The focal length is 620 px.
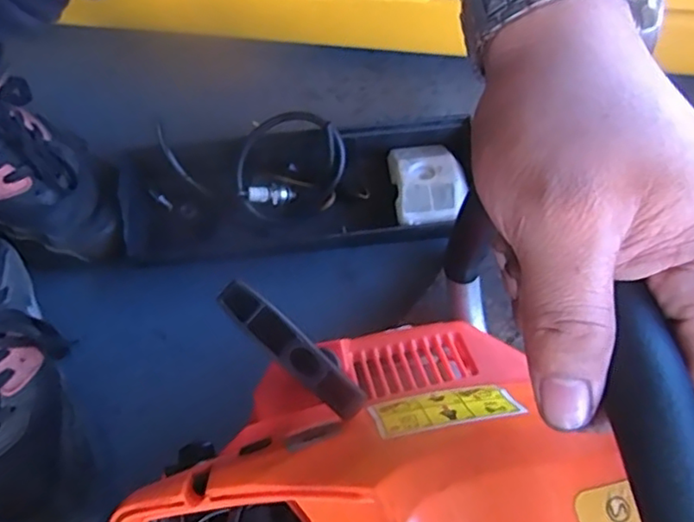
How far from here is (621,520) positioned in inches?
8.76

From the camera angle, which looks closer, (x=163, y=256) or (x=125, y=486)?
(x=125, y=486)

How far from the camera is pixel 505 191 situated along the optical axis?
0.567 ft

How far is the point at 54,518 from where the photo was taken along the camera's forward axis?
1.320ft

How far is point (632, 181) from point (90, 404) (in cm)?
42.4

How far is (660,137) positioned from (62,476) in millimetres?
406

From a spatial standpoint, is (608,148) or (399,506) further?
(399,506)

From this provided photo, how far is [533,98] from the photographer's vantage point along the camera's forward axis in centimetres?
17.5

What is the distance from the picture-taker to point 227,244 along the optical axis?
0.502 meters

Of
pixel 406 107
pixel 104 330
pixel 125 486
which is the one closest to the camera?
pixel 125 486

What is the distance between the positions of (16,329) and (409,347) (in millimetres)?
277

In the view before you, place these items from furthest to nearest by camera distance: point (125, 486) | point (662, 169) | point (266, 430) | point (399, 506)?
point (125, 486), point (266, 430), point (399, 506), point (662, 169)

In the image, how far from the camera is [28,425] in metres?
0.406

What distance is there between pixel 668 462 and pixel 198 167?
16.63 inches

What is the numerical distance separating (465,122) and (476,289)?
6.26 inches

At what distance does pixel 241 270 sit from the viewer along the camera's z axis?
49.8 cm

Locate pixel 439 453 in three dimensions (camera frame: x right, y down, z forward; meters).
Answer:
(0.035, 0.072, 0.231)

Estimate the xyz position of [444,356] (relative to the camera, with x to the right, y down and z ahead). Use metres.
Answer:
(0.048, 0.047, 0.308)

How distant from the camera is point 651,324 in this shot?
0.563 ft

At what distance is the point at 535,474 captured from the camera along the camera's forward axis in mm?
227

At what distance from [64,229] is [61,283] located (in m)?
0.052

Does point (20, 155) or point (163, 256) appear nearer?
point (20, 155)

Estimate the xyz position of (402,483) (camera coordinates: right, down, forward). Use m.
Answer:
(0.019, 0.078, 0.217)
